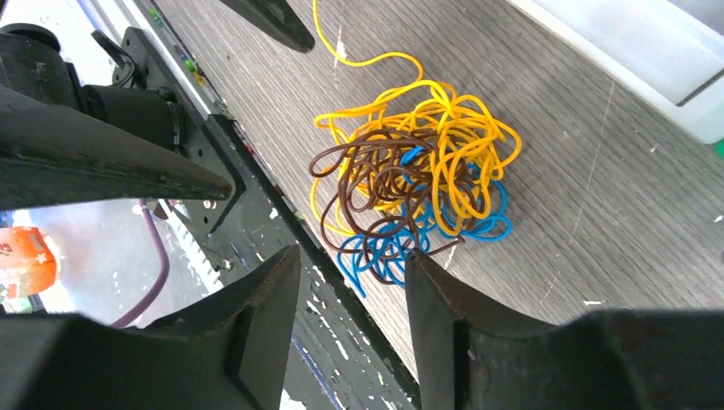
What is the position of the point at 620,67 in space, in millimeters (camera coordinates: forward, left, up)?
(124, -89, 48)

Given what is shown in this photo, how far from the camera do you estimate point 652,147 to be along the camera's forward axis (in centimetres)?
14.9

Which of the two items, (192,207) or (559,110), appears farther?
(192,207)

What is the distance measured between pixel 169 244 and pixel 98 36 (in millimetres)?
195

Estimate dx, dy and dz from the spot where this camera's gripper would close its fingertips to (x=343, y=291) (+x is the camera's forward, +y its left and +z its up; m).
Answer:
(0.111, 0.007, -0.040)

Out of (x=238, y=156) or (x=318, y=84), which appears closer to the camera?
(x=318, y=84)

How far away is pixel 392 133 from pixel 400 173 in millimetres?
18

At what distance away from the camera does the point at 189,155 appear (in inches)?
12.29

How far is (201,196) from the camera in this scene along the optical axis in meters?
0.12

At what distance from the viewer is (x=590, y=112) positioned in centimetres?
15.8

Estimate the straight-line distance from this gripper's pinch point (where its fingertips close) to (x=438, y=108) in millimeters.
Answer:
92

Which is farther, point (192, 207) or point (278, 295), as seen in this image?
point (192, 207)

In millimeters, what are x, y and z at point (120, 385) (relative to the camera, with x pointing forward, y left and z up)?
(43, 28, -21)

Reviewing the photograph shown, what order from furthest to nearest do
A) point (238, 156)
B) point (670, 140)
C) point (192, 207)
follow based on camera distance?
1. point (192, 207)
2. point (238, 156)
3. point (670, 140)

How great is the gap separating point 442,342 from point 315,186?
17.9cm

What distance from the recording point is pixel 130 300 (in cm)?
44.0

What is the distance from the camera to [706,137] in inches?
4.55

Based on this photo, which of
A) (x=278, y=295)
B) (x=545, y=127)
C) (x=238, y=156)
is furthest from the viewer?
(x=238, y=156)

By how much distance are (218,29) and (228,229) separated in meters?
0.16

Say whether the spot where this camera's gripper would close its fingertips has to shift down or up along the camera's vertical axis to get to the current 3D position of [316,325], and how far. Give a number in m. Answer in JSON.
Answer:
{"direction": "down", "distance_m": 0.067}

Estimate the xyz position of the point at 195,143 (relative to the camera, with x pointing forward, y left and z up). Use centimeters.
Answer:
(30.6, 13.5, 5.5)

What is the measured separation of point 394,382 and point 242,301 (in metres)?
0.19

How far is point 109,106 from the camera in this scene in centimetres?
26.9

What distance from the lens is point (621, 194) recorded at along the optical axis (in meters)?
0.16

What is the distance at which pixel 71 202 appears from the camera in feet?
0.30

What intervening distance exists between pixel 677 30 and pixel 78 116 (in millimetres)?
181

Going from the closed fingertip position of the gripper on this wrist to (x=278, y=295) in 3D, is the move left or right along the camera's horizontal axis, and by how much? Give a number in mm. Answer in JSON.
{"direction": "left", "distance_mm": 20}
